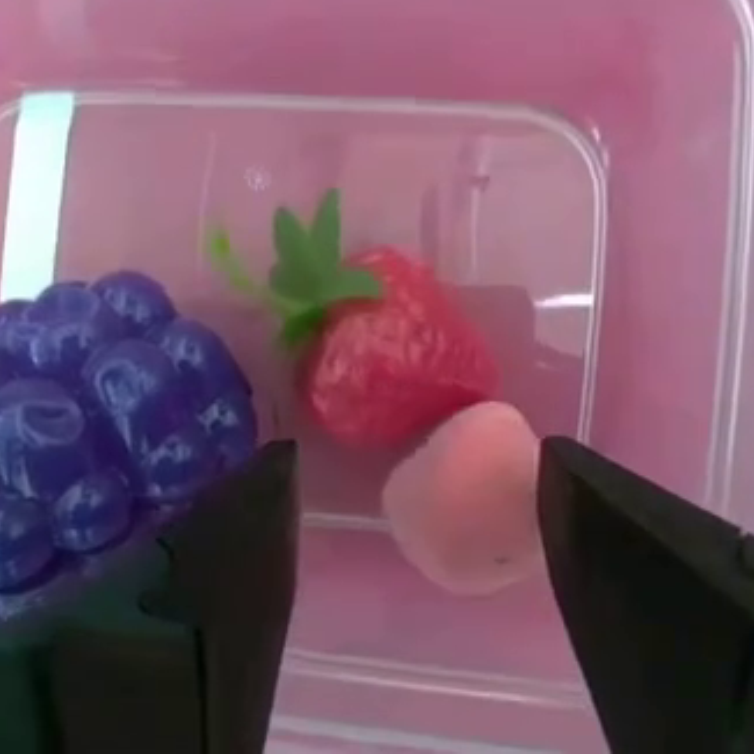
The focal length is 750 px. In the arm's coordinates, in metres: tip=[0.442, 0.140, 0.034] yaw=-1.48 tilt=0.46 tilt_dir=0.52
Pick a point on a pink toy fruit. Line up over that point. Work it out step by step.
Pink toy fruit: at (462, 486)
Spot straight below the gripper: (424, 461)
Error right in the picture ≈ 0.006 m
Error up in the picture ≈ -0.004 m
Picture right, in the arm's axes = (cos(yaw), sin(yaw)) = (cos(-1.48), sin(-1.48)) = (0.091, -0.996)
Picture up, in the arm's axes = (-sin(yaw), cos(yaw)) = (0.996, 0.091)
Move = error right · picture right + error up · picture up = 0.006 · (0.091, -0.996) + (-0.004) · (0.996, 0.091) = (-0.003, -0.006) m
Target = tip + move = (0.442, 0.140) + (-0.003, -0.006) = (0.439, 0.134) m
Length of the move = √((-0.003)² + (-0.006)²) = 0.007 m
Already lined up (within 0.02 m)? 0.007 < 0.02, so yes
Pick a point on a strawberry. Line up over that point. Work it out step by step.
Strawberry: at (395, 367)
Spot straight below the gripper: (424, 461)
Error right in the picture ≈ -0.005 m
Error up in the picture ≈ 0.015 m
Picture right, in the arm's axes = (cos(yaw), sin(yaw)) = (cos(-1.48), sin(-1.48)) = (0.091, -0.996)
Picture up, in the arm's axes = (-sin(yaw), cos(yaw)) = (0.996, 0.091)
Move = error right · picture right + error up · picture up = -0.005 · (0.091, -0.996) + 0.015 · (0.996, 0.091) = (0.014, 0.006) m
Target = tip + move = (0.442, 0.140) + (0.014, 0.006) = (0.456, 0.146) m
Length of the move = √(0.014² + 0.006²) = 0.015 m
Already lined up (within 0.02 m)? 0.015 < 0.02, so yes
